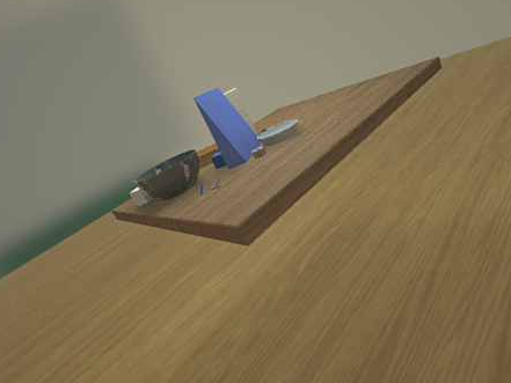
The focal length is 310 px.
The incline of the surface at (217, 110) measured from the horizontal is 75°.
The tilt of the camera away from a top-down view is 71°.
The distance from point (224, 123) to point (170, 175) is 160 millimeters.
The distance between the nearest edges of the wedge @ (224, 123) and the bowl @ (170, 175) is 48 millimeters.
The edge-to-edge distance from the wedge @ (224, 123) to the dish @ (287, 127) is 16 millimeters.
